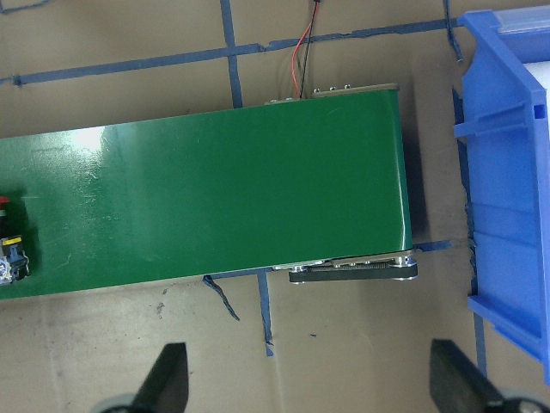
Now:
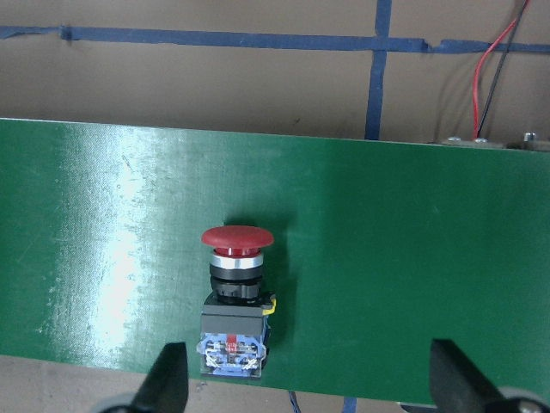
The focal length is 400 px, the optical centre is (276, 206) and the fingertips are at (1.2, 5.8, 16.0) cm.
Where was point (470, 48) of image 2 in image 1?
[288, 44]
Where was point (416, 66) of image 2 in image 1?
[257, 61]
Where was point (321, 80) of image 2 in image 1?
[198, 81]
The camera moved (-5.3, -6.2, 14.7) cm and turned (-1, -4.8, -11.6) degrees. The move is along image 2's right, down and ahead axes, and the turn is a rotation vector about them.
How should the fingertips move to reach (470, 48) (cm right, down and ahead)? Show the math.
In image 1: (288, 44)
Lens distortion: small
Corrected for the turn = (288, 44) rotated by (1, 4.8, 11.6) degrees = (355, 44)
Disparity in x = 355 - 470 = -115 px
Pixels from centre = 355 - 276 = 79 px
Depth = (focal length * move right - pixels from centre * move ahead) / disparity = (400 * (-5.3) - 79 * 14.7) / (-115) = (-2120 - 1161.3) / (-115) = -3281.3 / (-115) = 28.5 cm
Right of the camera = (x - centre x) * depth / focal length = (470 - 276) * 28.5 / 400 = 13.8 cm
Down from the camera = (y - centre y) * depth / focal length = (48 - 206) * 28.5 / 400 = -11.3 cm
Offset = (right, down, depth) - fingertips = (13.8, -11.3, 28.5) - (1.2, 5.8, 16.0) = (12.6, -17.1, 12.5) cm
Would closing now pinch that exact spot? no
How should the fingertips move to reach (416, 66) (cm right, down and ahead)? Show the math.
In image 1: (257, 61)
Lens distortion: small
Corrected for the turn = (257, 61) rotated by (1, 4.8, 11.6) degrees = (321, 55)
Disparity in x = 321 - 416 = -95 px
Pixels from centre = 321 - 276 = 45 px
Depth = (focal length * move right - pixels from centre * move ahead) / disparity = (400 * (-5.3) - 45 * 14.7) / (-95) = (-2120 - 661.5) / (-95) = -2781.5 / (-95) = 29.3 cm
Right of the camera = (x - centre x) * depth / focal length = (416 - 276) * 29.3 / 400 = 10.3 cm
Down from the camera = (y - centre y) * depth / focal length = (66 - 206) * 29.3 / 400 = -10.3 cm
Offset = (right, down, depth) - fingertips = (10.3, -10.3, 29.3) - (1.2, 5.8, 16.0) = (9.1, -16.1, 13.3) cm
Would closing now pinch that exact spot? no
